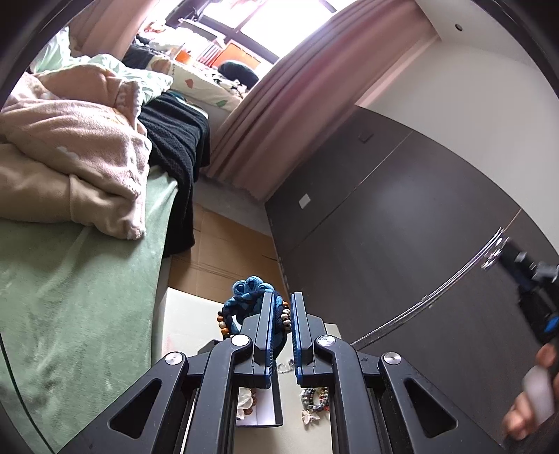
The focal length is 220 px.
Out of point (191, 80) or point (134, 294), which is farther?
point (191, 80)

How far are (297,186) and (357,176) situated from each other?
1.794 feet

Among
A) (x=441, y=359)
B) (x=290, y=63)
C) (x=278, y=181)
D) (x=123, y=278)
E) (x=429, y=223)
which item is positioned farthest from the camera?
(x=278, y=181)

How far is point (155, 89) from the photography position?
0.673 meters

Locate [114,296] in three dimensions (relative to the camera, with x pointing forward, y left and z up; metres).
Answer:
(0.229, 0.237, -0.076)

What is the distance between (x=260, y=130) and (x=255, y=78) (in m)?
0.444

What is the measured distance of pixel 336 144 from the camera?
4.529 ft

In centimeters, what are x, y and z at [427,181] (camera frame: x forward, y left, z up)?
(78.4, -66.3, 28.0)

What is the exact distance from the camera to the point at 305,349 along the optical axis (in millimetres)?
72

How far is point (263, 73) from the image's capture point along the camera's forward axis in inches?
62.54

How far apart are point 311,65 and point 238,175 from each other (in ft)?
3.194

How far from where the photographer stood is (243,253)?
124.6 centimetres

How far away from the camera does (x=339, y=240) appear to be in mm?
1095

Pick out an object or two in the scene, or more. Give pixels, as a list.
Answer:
- beaded bracelets [316, 396]

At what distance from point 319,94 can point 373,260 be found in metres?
1.169

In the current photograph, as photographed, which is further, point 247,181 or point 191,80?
point 247,181

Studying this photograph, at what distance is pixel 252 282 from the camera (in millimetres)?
140

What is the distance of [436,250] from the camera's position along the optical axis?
26.52 inches
